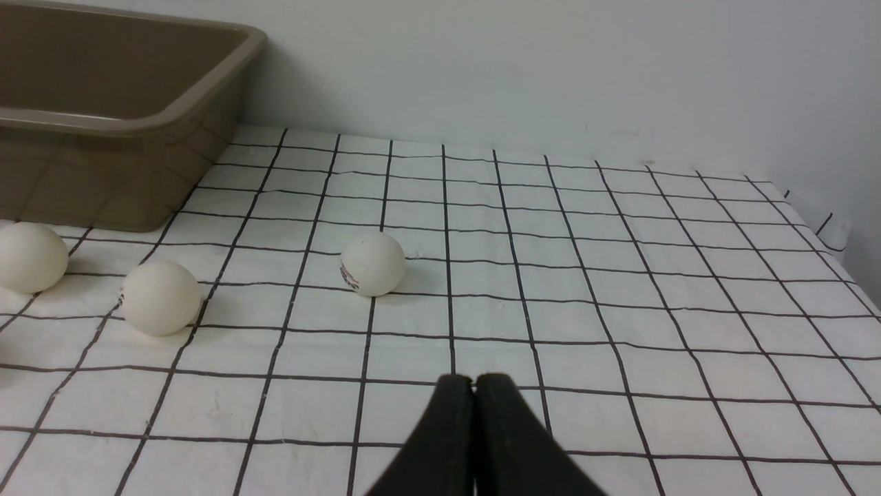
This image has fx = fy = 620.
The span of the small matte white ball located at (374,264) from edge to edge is 3.8 cm.
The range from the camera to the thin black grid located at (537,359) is 35.6 cm.
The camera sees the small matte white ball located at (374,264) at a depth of 36.9 cm.
